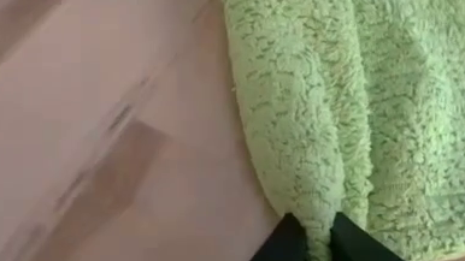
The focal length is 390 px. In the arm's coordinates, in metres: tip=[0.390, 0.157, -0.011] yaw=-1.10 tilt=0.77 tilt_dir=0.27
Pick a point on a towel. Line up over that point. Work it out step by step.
Towel: at (312, 207)
Spot straight below the gripper: (314, 231)
Error right in the picture ≈ -0.003 m
Error up in the picture ≈ 0.006 m
Picture right, in the arm's axes = (cos(yaw), sin(yaw)) = (cos(-1.10), sin(-1.10)) = (0.454, -0.891)
Picture up, in the arm's axes = (-sin(yaw), cos(yaw)) = (0.891, 0.454)
Move = error right × picture right + error up × picture up = -0.003 × (0.454, -0.891) + 0.006 × (0.891, 0.454) = (0.004, 0.005) m
New position = tip + move = (0.390, 0.157) + (0.004, 0.005) = (0.394, 0.162) m
Length of the move = √(0.004² + 0.005²) = 0.006 m
Lined up to begin with (within 0.02 m)? 0.006 < 0.02, so yes
